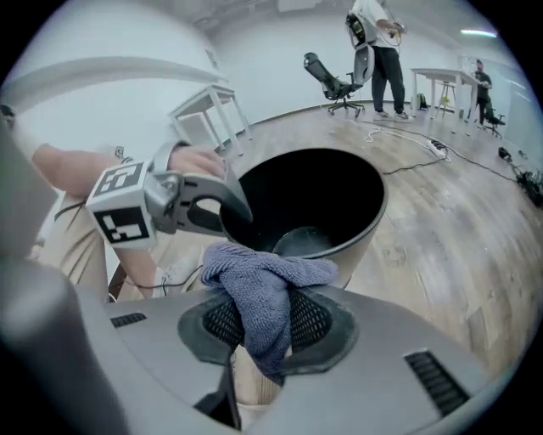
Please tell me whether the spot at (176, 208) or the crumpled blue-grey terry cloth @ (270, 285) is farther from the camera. the spot at (176, 208)
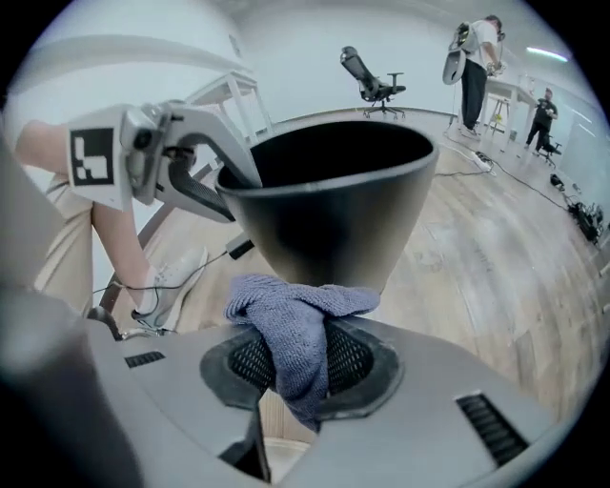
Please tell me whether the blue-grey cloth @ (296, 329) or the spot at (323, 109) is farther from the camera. the spot at (323, 109)
